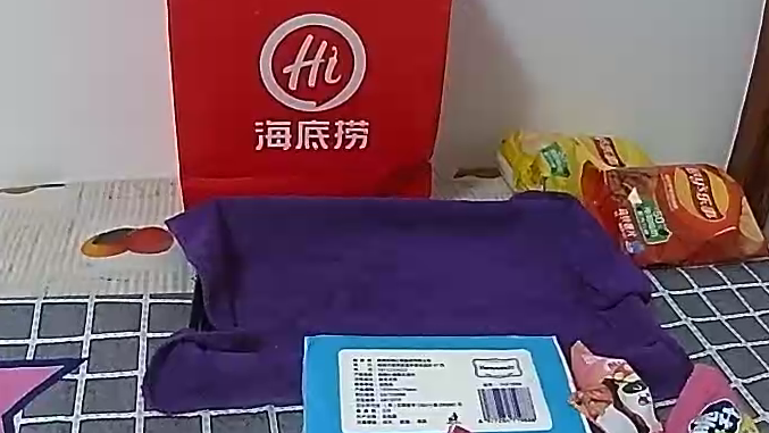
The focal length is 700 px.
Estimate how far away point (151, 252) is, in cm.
57.8
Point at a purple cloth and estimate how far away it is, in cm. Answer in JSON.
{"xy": [281, 267], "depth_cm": 56.1}
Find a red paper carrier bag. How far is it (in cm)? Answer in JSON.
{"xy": [307, 16], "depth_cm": 51.2}
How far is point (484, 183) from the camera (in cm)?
72.7
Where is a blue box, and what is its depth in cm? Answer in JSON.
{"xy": [382, 401], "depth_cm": 37.2}
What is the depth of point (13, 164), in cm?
65.0
